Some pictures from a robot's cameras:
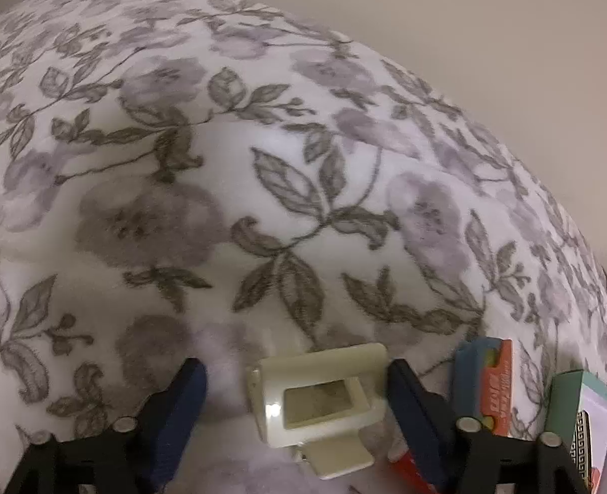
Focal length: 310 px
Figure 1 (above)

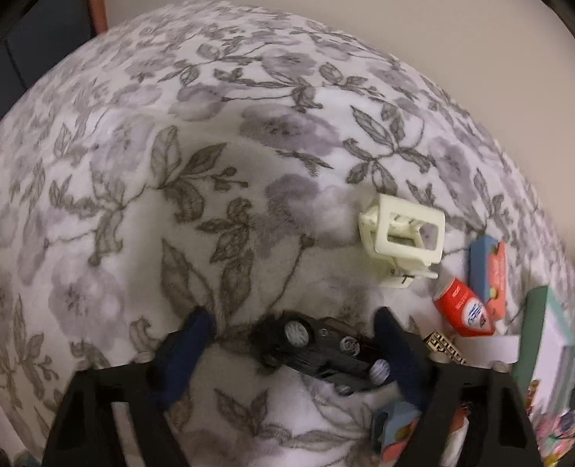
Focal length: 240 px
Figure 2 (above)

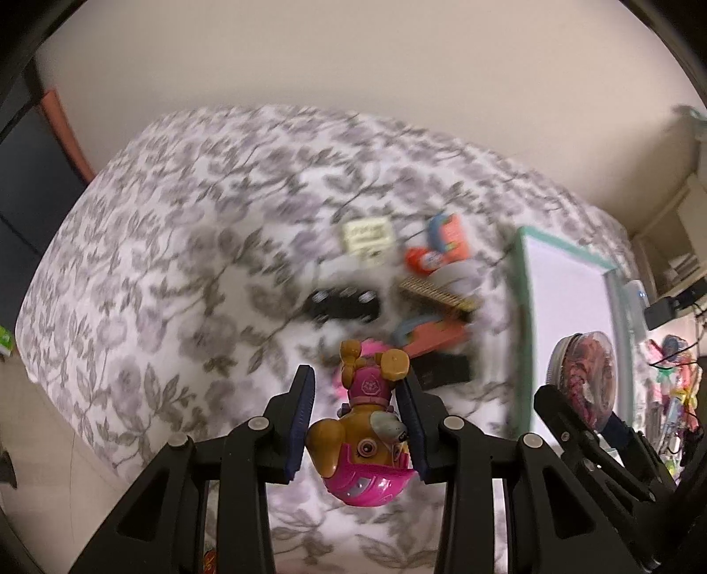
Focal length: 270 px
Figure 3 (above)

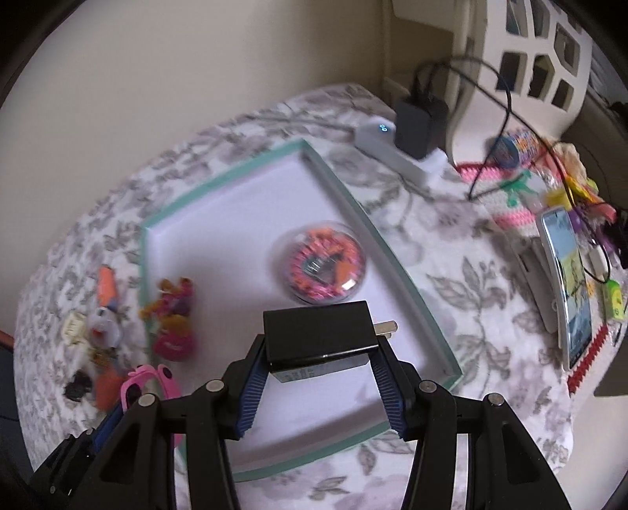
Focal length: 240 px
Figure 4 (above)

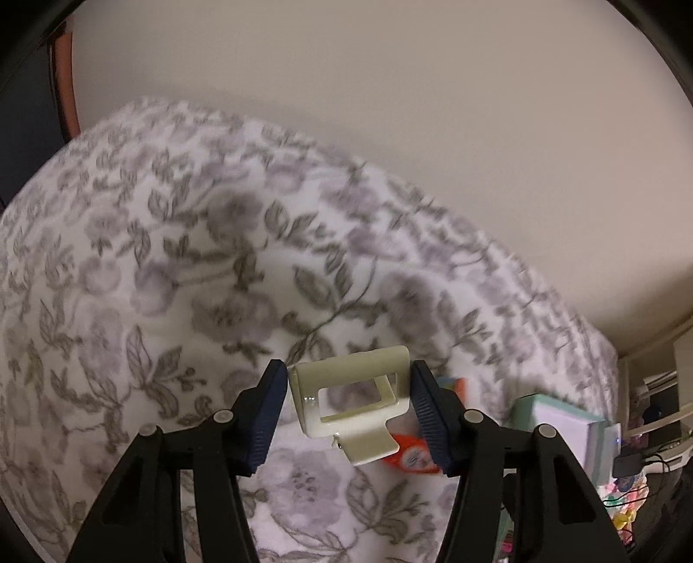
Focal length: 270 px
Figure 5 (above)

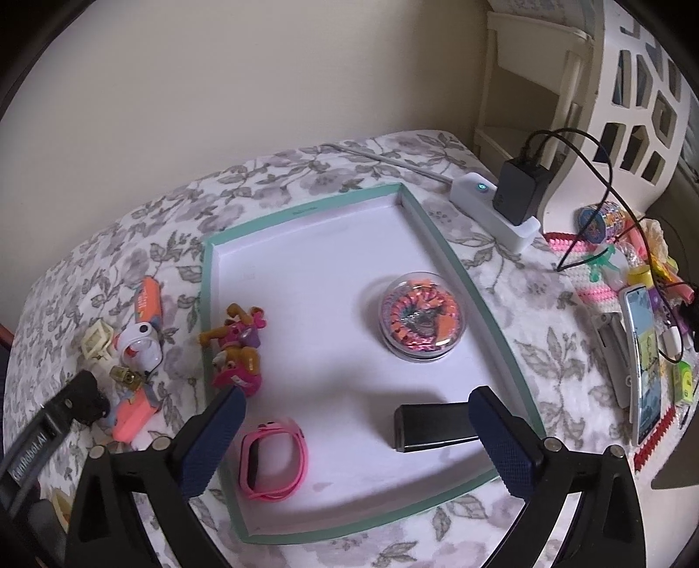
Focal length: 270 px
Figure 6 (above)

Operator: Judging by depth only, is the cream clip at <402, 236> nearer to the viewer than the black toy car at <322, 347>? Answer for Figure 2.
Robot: No.
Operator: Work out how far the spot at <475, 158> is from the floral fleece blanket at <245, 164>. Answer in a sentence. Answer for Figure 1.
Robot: The spot at <475, 158> and the floral fleece blanket at <245, 164> sit about 8.0 inches from each other.
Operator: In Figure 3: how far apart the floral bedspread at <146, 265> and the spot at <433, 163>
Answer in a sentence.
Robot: A string stretched from the floral bedspread at <146, 265> to the spot at <433, 163> would measure 17.6 inches.
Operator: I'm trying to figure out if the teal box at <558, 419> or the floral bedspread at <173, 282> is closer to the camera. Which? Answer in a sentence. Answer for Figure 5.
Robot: Of the teal box at <558, 419> and the floral bedspread at <173, 282>, the lower depth value goes to the floral bedspread.
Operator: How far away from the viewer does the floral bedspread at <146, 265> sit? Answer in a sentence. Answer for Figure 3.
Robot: From where the picture was taken, the floral bedspread at <146, 265> is about 11.3 inches away.
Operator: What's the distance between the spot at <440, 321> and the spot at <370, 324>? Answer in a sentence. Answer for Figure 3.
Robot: The spot at <440, 321> and the spot at <370, 324> are 2.7 inches apart.
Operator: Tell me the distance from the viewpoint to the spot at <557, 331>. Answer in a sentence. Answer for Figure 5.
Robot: From the look of it, the spot at <557, 331> is 12.1 inches from the camera.
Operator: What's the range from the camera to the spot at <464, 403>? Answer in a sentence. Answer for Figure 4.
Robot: From where the picture was taken, the spot at <464, 403> is about 2.6 inches away.
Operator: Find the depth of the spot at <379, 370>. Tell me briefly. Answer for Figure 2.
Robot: The depth of the spot at <379, 370> is 3.4 inches.
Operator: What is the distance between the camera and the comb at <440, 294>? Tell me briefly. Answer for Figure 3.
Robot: The depth of the comb at <440, 294> is 9.9 inches.
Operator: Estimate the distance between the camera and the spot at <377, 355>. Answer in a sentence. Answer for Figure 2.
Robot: The photo places the spot at <377, 355> at a depth of 3.7 inches.
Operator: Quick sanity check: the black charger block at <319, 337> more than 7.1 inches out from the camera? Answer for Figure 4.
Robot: No.
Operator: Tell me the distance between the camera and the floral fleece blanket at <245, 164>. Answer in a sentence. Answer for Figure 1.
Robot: The scene depth at the floral fleece blanket at <245, 164> is 6.4 inches.
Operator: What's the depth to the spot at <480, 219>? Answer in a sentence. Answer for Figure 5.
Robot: The camera sees the spot at <480, 219> at a depth of 13.6 inches.
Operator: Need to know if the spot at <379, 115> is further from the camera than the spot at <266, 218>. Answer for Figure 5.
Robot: Yes.
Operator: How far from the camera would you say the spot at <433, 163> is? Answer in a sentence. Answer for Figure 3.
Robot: Looking through the camera, the spot at <433, 163> is about 14.8 inches away.
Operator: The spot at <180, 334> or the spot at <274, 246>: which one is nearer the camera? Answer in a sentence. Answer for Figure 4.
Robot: Looking at the spot at <180, 334> and the spot at <274, 246>, the camera sits closer to the spot at <180, 334>.
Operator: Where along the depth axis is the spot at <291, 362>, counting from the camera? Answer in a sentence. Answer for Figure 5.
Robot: The camera is separated from the spot at <291, 362> by 8.0 inches.
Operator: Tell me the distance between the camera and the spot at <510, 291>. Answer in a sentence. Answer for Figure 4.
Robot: From where the picture was taken, the spot at <510, 291> is about 7.1 inches away.
